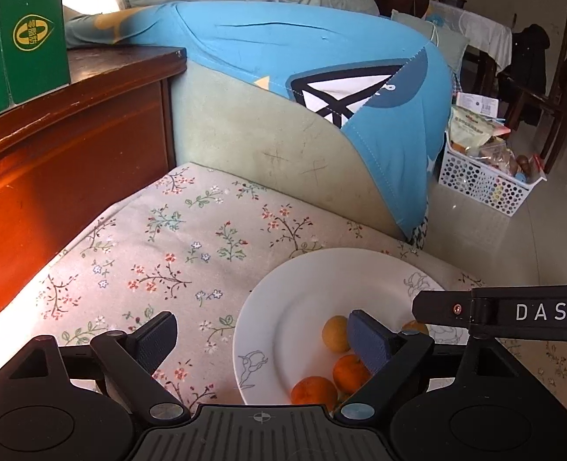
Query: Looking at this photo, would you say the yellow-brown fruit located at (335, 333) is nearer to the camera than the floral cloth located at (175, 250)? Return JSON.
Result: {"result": true}
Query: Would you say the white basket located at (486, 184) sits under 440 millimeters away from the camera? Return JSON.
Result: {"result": false}
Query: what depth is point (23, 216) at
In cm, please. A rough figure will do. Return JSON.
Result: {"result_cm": 24}
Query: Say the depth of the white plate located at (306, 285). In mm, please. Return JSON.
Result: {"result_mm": 286}
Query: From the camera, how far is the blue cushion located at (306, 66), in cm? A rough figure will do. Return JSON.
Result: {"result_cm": 29}
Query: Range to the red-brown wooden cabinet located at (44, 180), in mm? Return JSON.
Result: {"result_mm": 251}
